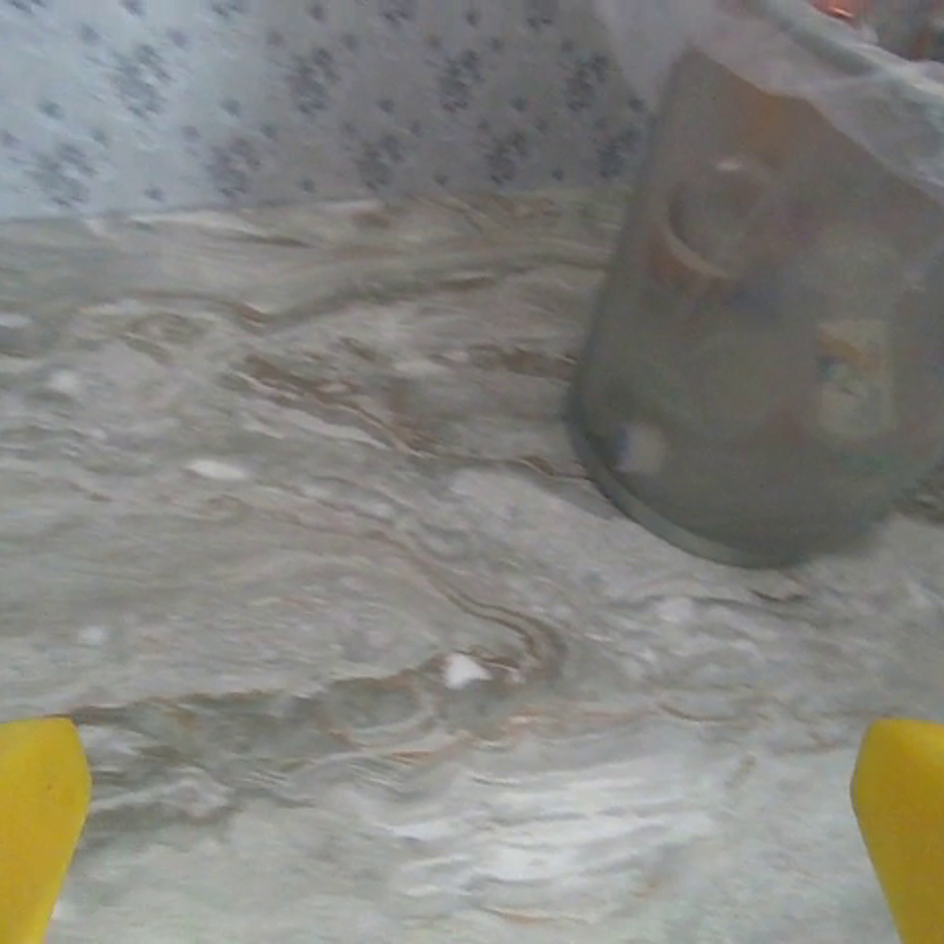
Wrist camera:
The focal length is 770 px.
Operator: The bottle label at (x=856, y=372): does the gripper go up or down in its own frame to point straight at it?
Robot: down
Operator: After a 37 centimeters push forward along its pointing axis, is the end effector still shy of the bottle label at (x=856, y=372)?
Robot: no
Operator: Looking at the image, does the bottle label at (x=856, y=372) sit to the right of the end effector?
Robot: yes
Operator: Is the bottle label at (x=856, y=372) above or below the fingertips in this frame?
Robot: above
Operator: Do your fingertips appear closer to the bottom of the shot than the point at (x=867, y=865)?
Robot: no
